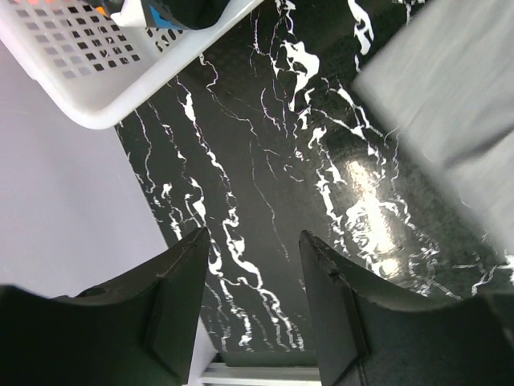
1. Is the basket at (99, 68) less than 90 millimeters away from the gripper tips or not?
no
